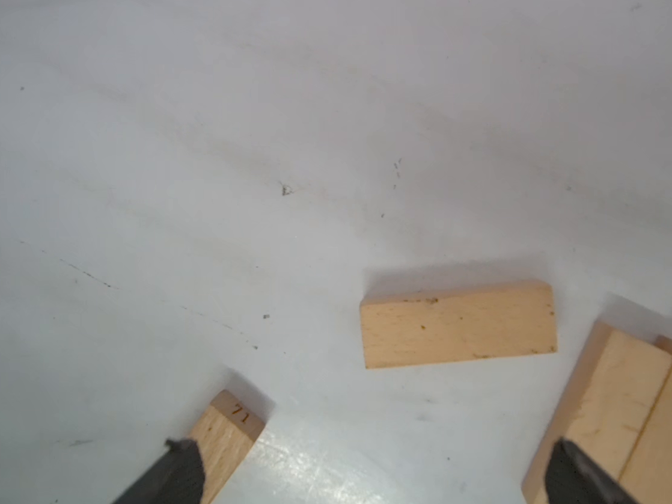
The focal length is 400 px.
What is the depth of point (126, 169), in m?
0.181
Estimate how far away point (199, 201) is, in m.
0.179
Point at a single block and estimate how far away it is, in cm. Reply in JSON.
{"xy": [458, 326], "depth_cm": 15.7}
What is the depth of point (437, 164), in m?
0.169
